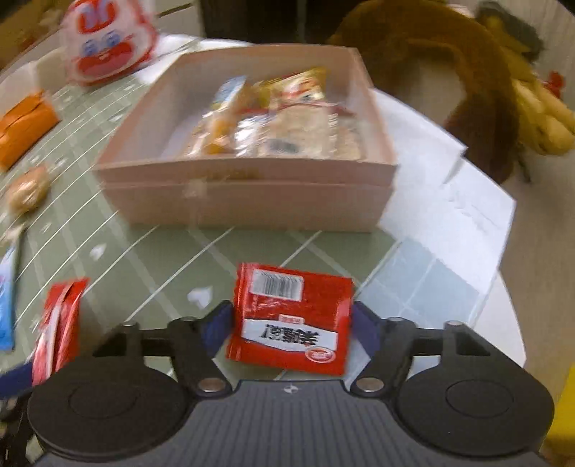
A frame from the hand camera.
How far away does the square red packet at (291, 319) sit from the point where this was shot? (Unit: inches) The depth is 5.1 in.
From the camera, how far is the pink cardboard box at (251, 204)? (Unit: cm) Approximately 17.1 cm.
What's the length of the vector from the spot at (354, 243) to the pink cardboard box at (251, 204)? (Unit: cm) Somewhere around 7.8 cm.
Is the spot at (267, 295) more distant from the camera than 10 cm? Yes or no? Yes.
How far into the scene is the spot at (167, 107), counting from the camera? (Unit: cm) Roughly 23.1 cm.
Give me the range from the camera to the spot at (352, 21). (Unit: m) Estimated at 0.475 m.
